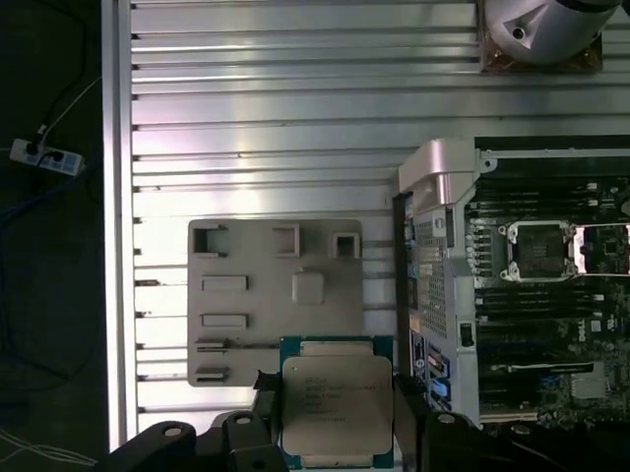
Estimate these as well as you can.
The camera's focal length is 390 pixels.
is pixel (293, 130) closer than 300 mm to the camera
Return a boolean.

false

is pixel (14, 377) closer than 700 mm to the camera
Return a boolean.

false

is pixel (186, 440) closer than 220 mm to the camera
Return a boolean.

true

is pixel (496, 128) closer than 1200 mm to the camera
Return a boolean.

true

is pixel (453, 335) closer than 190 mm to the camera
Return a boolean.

false

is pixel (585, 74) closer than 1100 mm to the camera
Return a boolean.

true

